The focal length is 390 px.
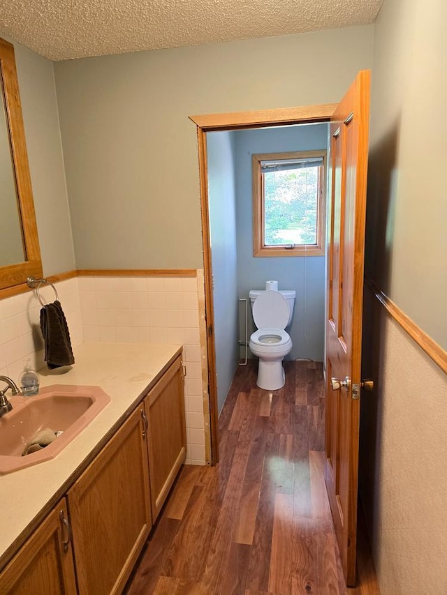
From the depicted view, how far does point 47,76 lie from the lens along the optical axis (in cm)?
215

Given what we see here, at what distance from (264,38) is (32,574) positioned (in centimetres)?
237

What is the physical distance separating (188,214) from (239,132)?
2102mm

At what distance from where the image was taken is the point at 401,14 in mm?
1374

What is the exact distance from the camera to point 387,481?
1.51m

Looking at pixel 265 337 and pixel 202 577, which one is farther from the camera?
pixel 265 337

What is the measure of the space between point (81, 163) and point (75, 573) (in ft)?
6.52

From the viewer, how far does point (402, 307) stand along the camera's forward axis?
130 centimetres

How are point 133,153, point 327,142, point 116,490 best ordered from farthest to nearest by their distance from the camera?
point 327,142 > point 133,153 > point 116,490

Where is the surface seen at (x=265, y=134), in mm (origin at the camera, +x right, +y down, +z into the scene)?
(413, -1618, 3889)

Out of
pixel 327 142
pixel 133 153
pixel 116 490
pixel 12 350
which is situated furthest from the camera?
pixel 327 142

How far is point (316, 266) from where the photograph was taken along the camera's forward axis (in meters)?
3.99

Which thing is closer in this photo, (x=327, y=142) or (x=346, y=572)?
(x=346, y=572)

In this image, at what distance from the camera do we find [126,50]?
208 centimetres

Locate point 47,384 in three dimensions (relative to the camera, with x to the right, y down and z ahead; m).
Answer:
(-0.82, 0.41, 1.83)

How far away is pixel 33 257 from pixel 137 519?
53.6 inches

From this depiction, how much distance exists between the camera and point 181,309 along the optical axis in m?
2.36

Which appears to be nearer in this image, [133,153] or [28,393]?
[28,393]

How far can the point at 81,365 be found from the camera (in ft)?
6.84

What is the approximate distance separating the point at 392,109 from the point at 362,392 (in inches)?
52.2

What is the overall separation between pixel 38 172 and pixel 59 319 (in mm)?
799

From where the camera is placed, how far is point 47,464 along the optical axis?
1.24 m

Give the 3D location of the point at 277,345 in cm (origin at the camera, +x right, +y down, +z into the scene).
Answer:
(48, 43, 350)
